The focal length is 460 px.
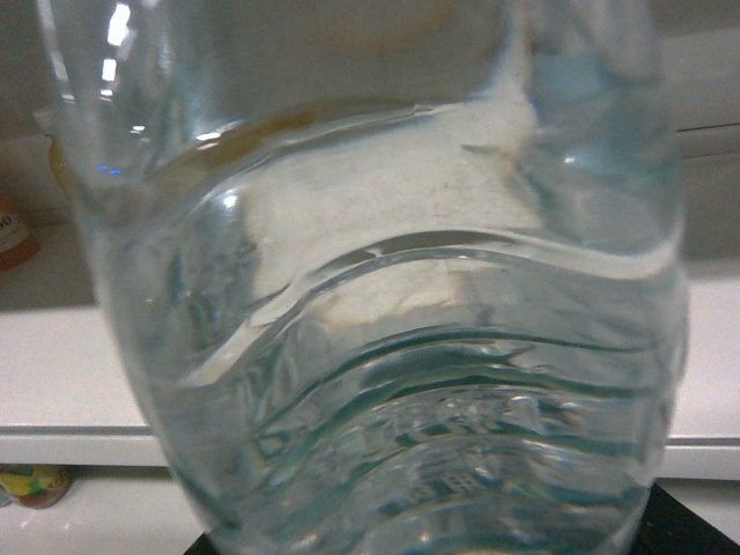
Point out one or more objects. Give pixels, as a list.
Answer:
- clear ribbed bottle [382, 335]

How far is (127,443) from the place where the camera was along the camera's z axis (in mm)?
325

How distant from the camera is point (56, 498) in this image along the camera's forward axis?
62.8 centimetres

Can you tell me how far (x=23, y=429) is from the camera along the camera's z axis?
0.353 m

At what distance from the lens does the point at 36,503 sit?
621 millimetres

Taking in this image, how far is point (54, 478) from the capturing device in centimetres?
60.9

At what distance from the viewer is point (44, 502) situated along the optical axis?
2.048 ft

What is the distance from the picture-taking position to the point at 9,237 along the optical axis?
0.581m

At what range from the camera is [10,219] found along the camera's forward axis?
59.8cm
